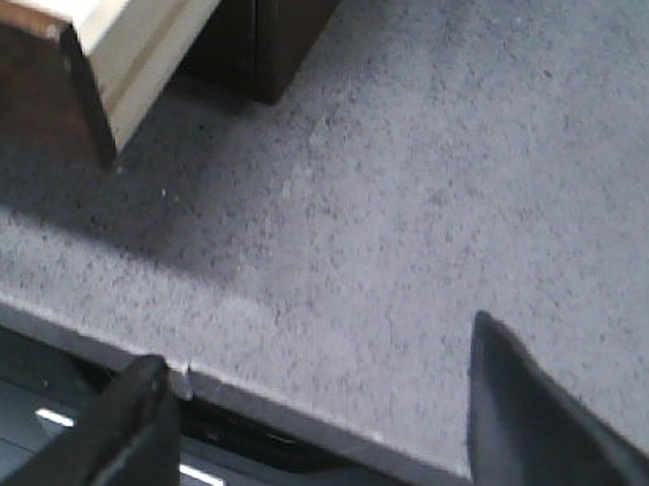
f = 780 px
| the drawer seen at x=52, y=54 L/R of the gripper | left |
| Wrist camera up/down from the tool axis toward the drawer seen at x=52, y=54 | up |
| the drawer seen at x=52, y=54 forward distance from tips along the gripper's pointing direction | 6.0 inches |
